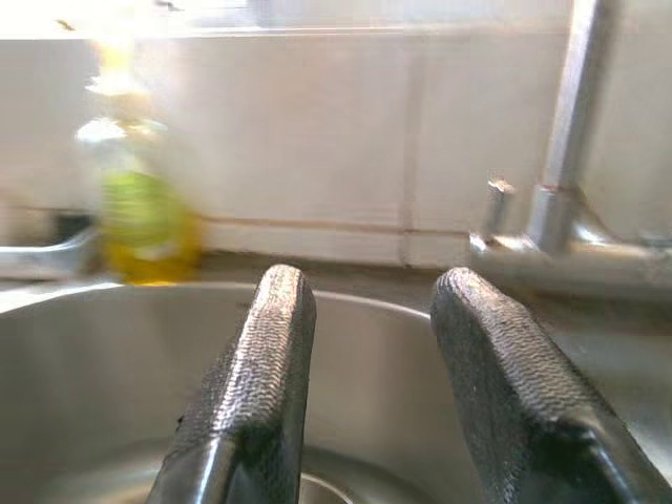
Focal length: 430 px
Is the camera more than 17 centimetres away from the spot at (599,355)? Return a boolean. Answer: true
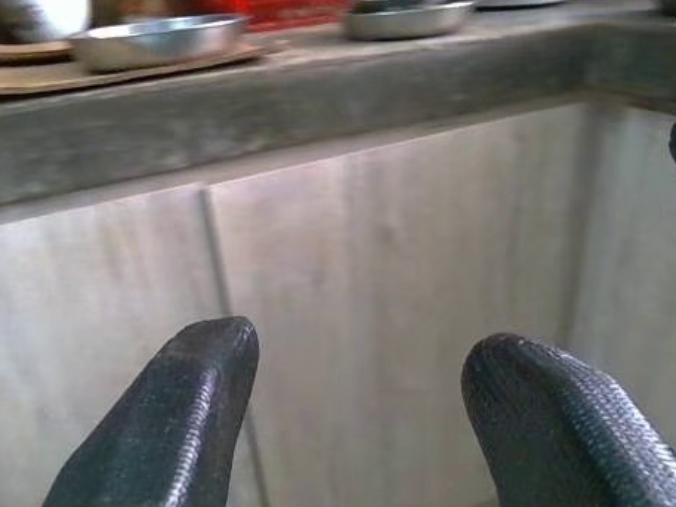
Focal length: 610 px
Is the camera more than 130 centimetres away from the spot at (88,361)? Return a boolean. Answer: false
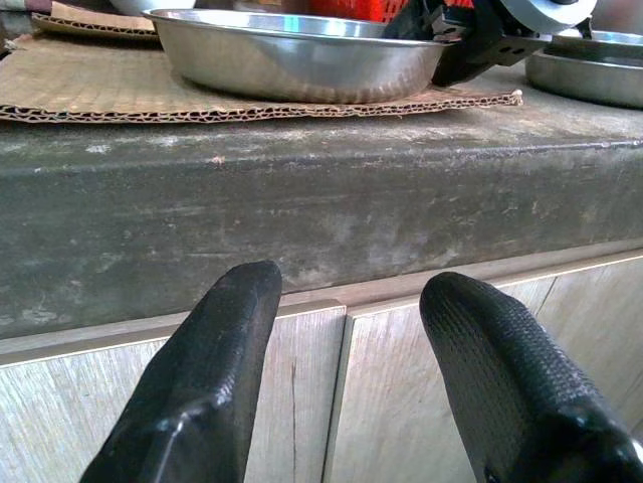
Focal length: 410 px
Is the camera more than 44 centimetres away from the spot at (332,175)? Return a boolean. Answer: false
